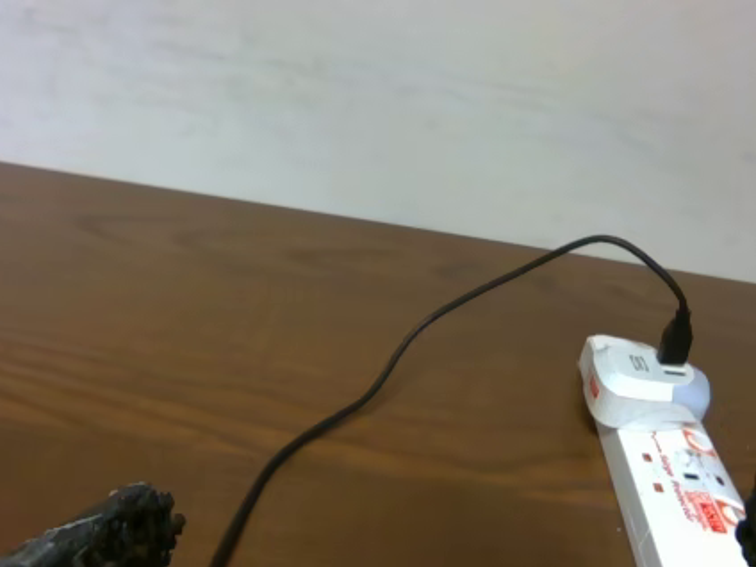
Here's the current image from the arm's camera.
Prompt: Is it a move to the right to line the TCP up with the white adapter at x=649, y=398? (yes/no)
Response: yes

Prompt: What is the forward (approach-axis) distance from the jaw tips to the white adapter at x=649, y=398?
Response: 21.7 centimetres

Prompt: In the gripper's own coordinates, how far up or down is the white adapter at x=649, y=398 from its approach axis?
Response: down: 11.2 centimetres

